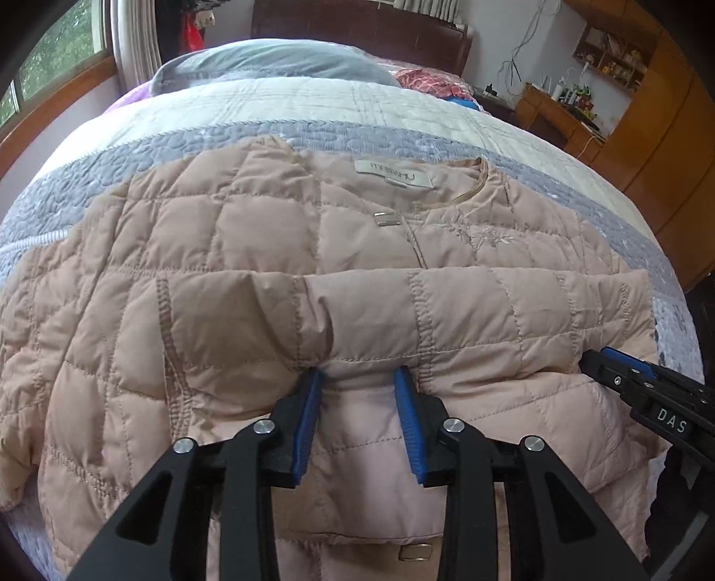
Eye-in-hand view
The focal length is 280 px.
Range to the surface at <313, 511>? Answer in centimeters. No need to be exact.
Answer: 8 centimeters
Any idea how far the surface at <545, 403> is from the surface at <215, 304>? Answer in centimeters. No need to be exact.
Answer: 16 centimeters
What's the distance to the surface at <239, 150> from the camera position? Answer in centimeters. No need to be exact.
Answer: 16 centimeters
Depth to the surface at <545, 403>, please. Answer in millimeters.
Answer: 108 millimeters
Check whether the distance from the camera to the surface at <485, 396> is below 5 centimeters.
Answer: No
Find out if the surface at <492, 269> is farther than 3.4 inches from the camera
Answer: Yes
